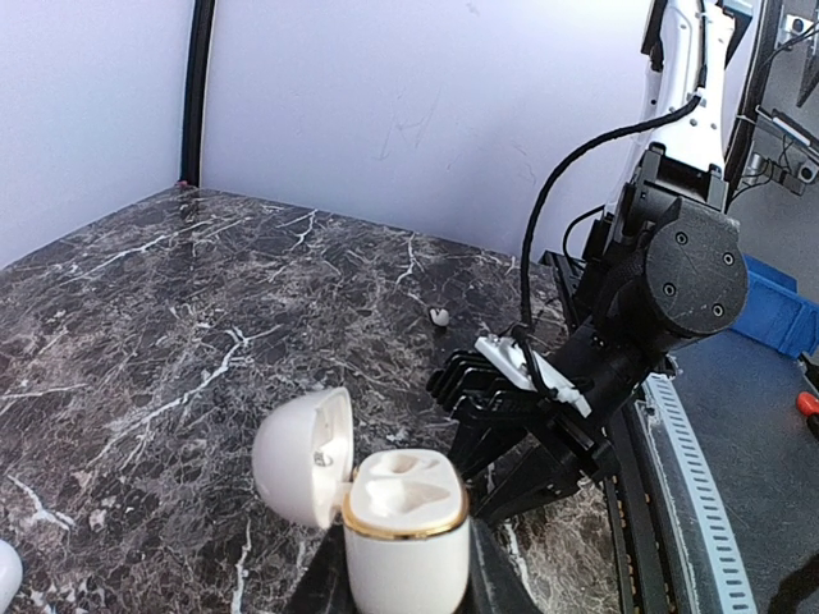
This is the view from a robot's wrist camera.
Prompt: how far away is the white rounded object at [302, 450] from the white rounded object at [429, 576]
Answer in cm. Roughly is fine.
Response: 3 centimetres

